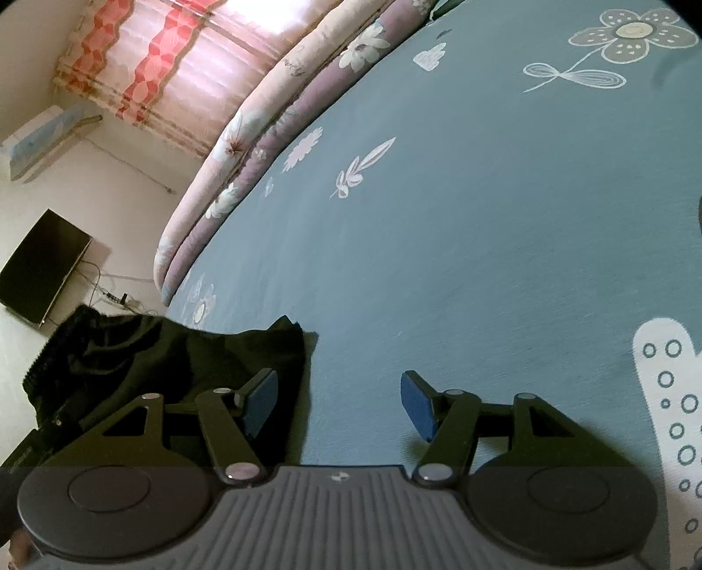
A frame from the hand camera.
What's the camera depth reading for the surface at (101, 197)?
A: 753 millimeters
B: 3084 millimeters
C: 1928 millimeters
D: 1205 millimeters
C: 1928 millimeters

What's the camera depth reading for the surface at (307, 259)?
A: 687 millimeters
B: 421 millimeters
B: 421 millimeters

What's the camera depth reading for the surface at (166, 300)?
A: 375 millimeters
B: 755 millimeters
C: 1519 millimeters
C: 1519 millimeters

What's the camera depth reading for the surface at (272, 108)?
A: 1742 millimeters
B: 852 millimeters
B: 852 millimeters

What's the camera depth reading for the surface at (141, 169)?
A: 2307 millimeters
B: 4697 millimeters
C: 3292 millimeters
D: 1616 millimeters
A: 2307 millimeters

